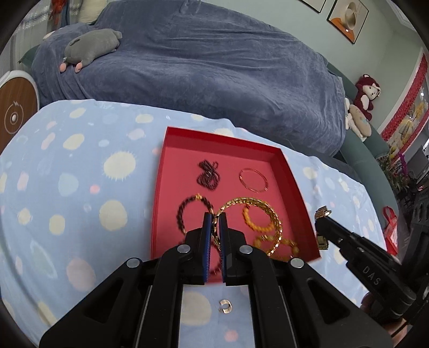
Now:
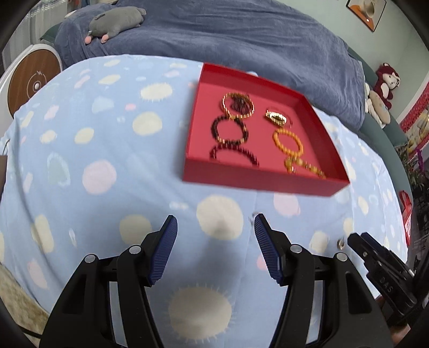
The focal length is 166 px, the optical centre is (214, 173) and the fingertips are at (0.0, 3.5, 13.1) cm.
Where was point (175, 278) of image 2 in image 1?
out of view
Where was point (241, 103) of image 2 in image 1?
[209, 176]
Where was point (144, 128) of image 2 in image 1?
[110, 222]
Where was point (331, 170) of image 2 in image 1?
[303, 242]
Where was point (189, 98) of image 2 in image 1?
[153, 173]
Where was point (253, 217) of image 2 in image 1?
[220, 304]
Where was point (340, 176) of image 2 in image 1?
[312, 250]
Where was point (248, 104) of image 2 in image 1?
[216, 175]
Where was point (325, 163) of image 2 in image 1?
[298, 232]
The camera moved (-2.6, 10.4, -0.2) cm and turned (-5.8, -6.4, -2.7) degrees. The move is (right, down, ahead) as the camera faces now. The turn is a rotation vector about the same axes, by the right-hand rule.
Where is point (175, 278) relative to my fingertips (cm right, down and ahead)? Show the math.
Match in image 1: out of view, so can't triangulate
Depth by eye ≈ 12.9 cm
Right of the camera ≈ -3.7 cm
Down from the camera ≈ 9.8 cm
Offset = (right, down, depth) - fingertips = (-3.7, 9.8, 12.9) - (0.0, 3.5, 13.1) = (-3.7, 6.3, -0.2) cm
Between the fingers? no
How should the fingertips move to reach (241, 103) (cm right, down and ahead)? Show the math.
Match in image 1: (209, 176)
Lens distortion: too large to triangulate
Depth by eye ≈ 28.6 cm
Right of the camera ≈ 5.0 cm
Down from the camera ≈ -13.1 cm
Offset = (right, down, depth) - fingertips = (5.0, -13.1, 28.6) - (0.0, 3.5, 13.1) = (5.0, -16.6, 15.5) cm
Between the fingers? no
